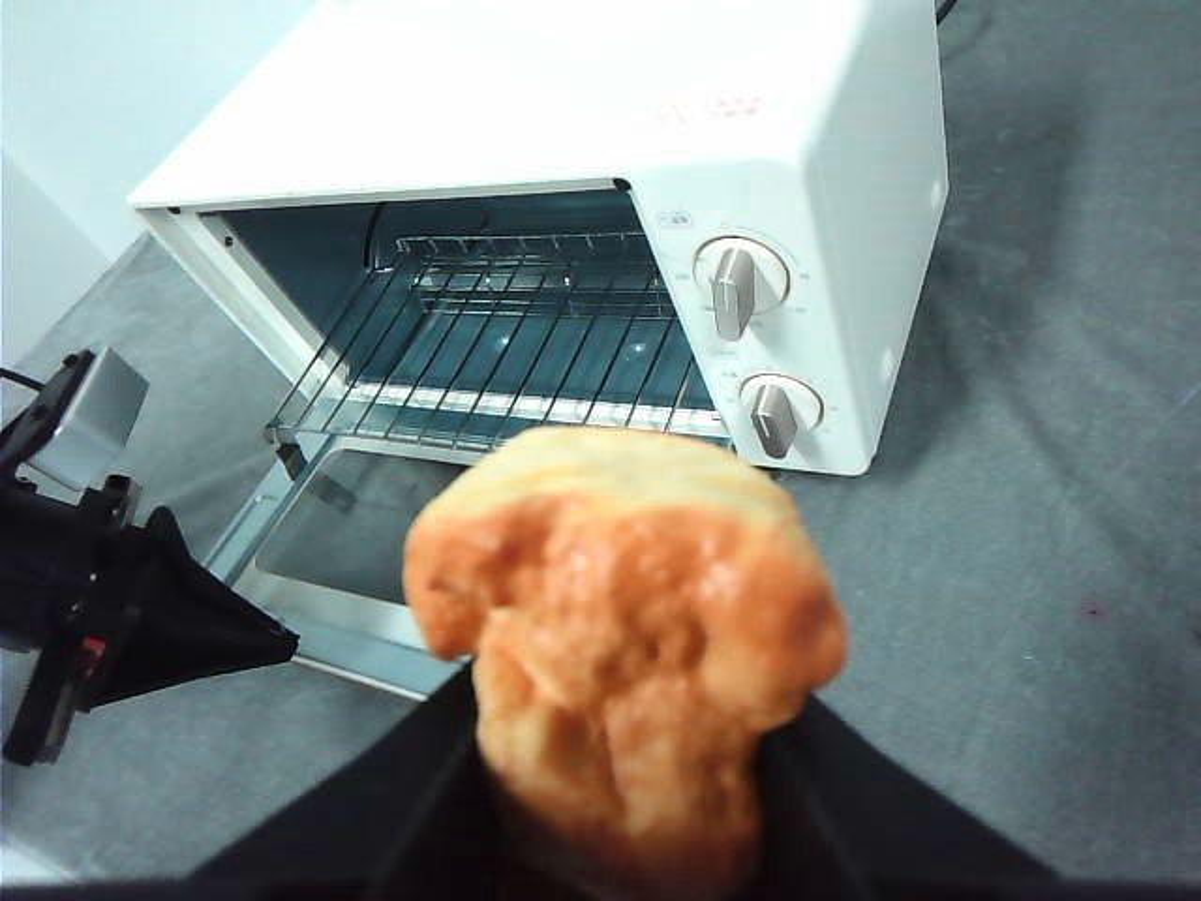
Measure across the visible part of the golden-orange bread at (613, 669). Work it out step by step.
Physical size ≈ 3.8 cm
Edges: (476, 730), (827, 576)
Apparent size = sqrt((827 - 476)^2 + (730 - 576)^2) = 383 px
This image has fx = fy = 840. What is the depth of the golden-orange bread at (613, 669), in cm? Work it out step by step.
Depth = focal length * physical size / apparent size = 840 * 3.8 / 383 = 8.3 cm
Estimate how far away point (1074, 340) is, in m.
0.428
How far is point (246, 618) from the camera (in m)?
0.397
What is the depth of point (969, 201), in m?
0.514
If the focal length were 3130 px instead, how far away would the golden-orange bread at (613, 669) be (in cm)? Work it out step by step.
Depth = focal length * physical size / apparent size = 3130 * 3.8 / 383 = 31.1 cm
